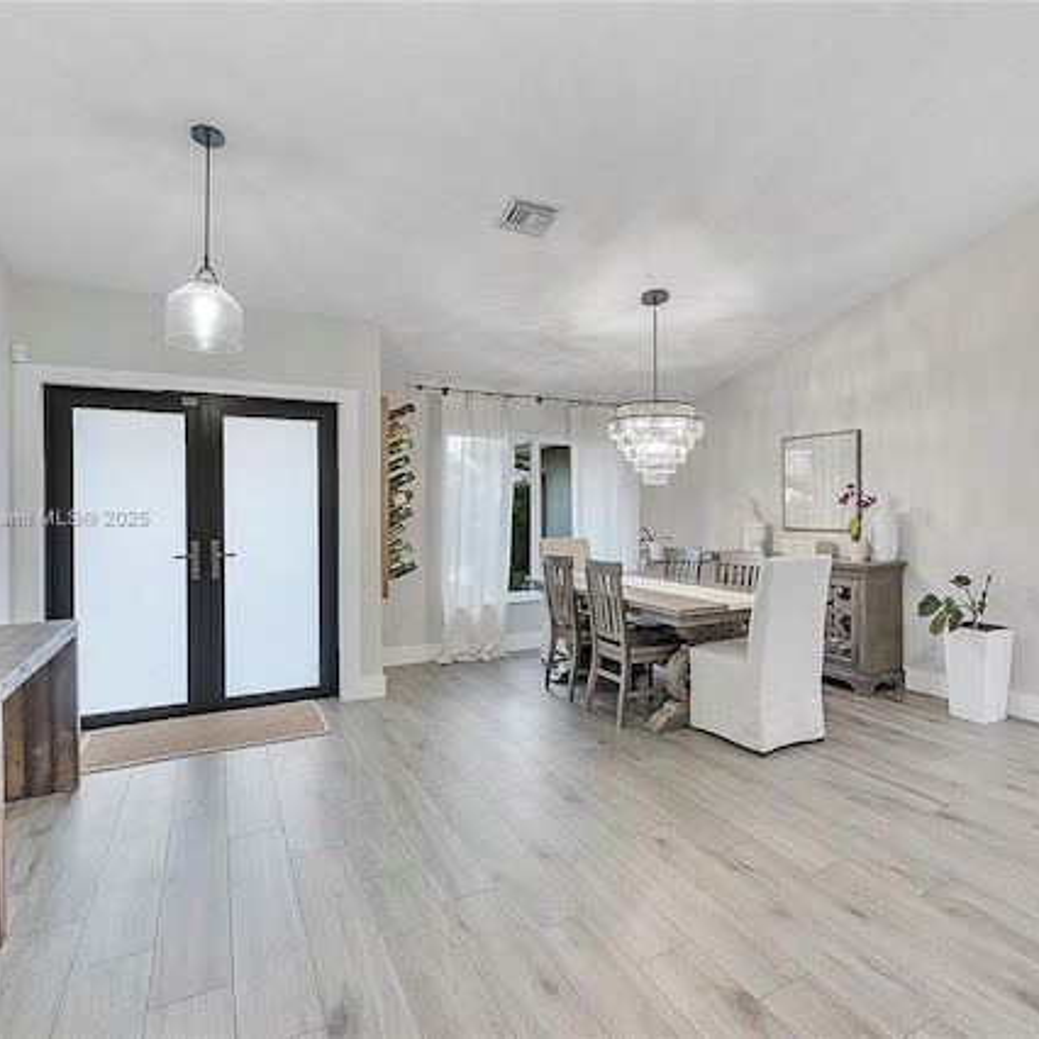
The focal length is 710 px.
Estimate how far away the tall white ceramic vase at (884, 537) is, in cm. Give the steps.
Edges: (885, 508), (885, 561)
Actual size: about 36.8 cm
Size in the image = 561 - 508 = 53 px
Depth = focal length * actual size / size in the image = 710 * 36.8 / 53 = 493.0 cm
